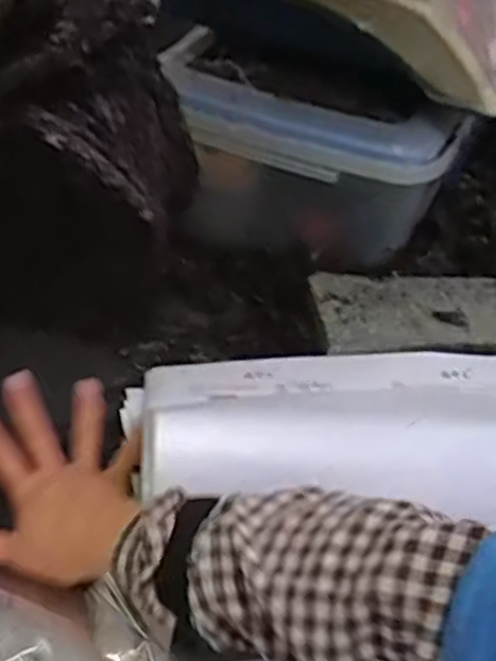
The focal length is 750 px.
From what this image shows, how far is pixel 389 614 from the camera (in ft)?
0.994

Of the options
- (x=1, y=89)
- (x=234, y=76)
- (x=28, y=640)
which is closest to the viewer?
(x=28, y=640)

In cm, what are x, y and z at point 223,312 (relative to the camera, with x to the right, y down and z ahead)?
(-2.4, -1.2, 73.9)

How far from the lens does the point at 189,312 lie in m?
0.740

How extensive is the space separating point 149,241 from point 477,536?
400 millimetres

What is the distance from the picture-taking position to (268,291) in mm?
761

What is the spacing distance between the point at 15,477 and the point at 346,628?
0.292m

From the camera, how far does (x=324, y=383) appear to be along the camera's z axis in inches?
24.94

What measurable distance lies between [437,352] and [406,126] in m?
0.198

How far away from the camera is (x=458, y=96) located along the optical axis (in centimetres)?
72.6

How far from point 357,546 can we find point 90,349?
0.411 meters

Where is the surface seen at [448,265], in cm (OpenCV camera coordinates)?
(20.9, -6.0, 82.7)

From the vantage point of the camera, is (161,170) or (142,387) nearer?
(142,387)

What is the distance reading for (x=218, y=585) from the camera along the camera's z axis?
0.363m

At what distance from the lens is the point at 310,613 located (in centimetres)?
32.5

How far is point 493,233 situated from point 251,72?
307mm

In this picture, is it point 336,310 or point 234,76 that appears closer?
point 336,310

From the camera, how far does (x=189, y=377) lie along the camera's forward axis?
25.29 inches

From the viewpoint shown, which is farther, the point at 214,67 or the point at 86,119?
the point at 214,67

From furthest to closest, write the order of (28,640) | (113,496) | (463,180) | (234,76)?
1. (463,180)
2. (234,76)
3. (113,496)
4. (28,640)

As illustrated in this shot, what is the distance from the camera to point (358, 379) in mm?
639

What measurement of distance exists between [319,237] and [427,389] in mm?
219

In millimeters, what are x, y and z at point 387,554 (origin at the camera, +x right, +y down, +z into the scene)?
(61, 98, 315)
